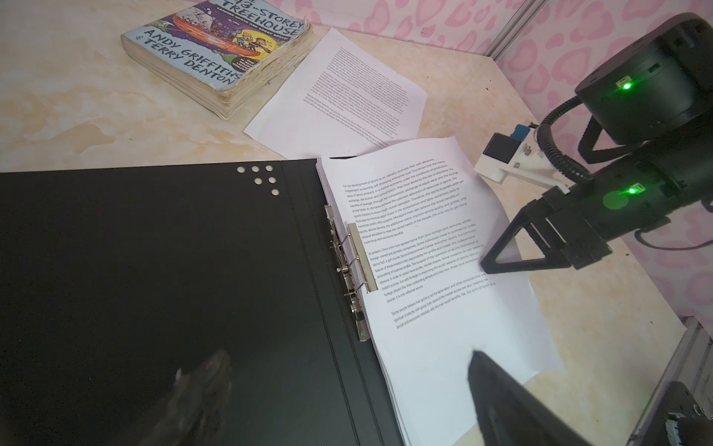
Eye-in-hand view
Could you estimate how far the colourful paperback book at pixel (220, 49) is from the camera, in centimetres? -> 29.7 cm
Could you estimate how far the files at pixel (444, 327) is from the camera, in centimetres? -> 27.9 cm
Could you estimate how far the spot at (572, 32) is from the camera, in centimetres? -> 58.8 cm
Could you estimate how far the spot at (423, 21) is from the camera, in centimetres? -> 56.1 cm
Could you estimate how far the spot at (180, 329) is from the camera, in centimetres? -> 19.5 cm
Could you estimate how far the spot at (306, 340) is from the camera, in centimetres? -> 22.4 cm
